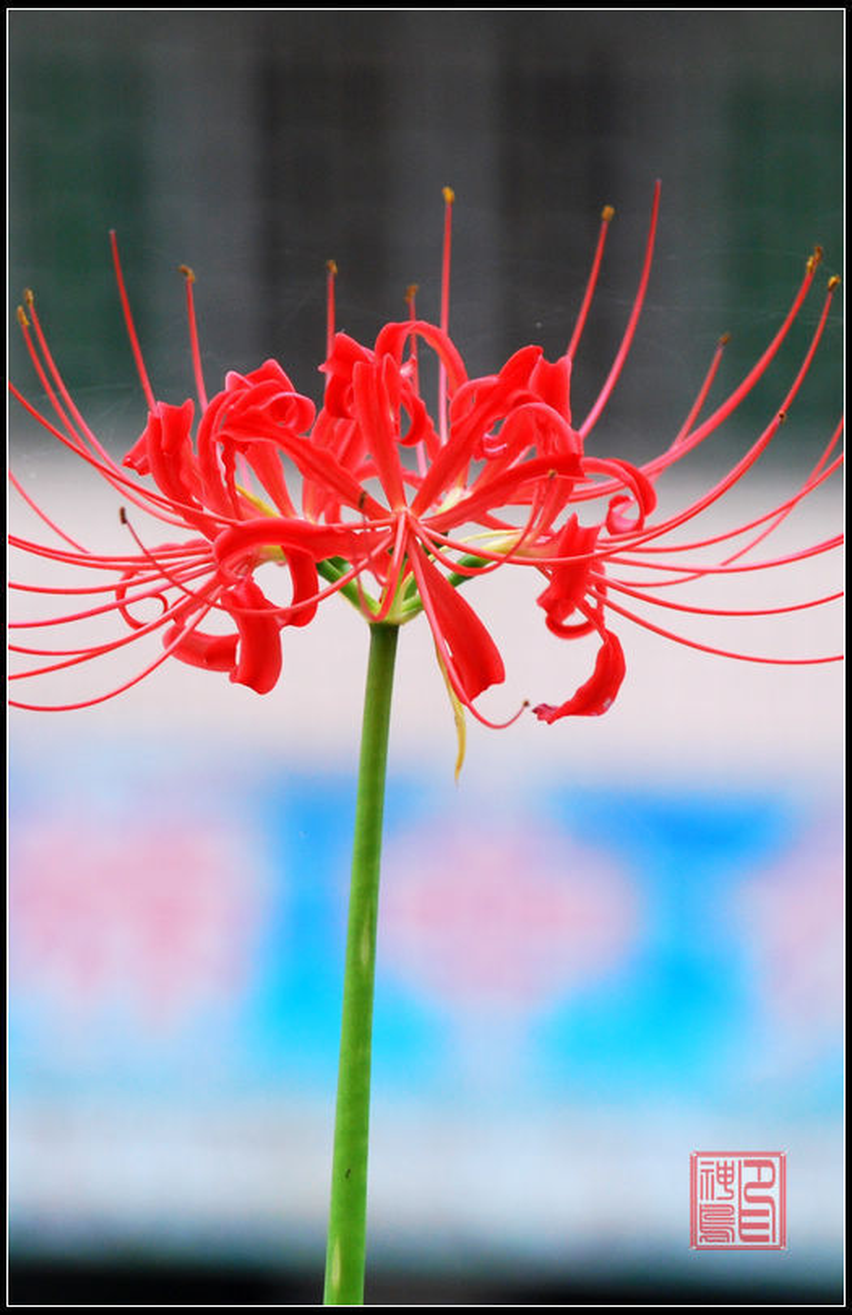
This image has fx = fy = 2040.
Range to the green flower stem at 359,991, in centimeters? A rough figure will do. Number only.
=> 46
